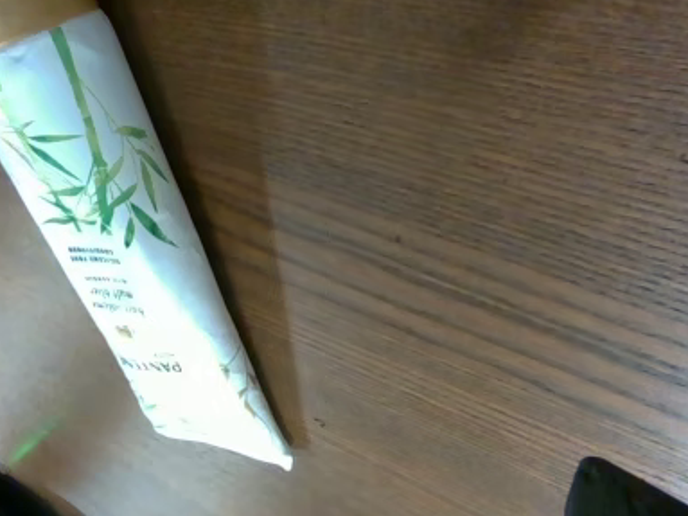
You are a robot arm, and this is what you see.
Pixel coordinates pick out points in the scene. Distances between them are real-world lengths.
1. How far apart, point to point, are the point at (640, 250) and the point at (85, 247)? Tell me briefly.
It comes to 0.157 meters.
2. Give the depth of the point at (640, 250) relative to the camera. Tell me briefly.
The camera is 0.146 meters from the point at (640, 250).
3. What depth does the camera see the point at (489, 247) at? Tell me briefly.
Roughly 0.162 meters from the viewpoint.
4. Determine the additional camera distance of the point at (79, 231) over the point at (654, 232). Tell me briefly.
Looks like 0.035 meters.
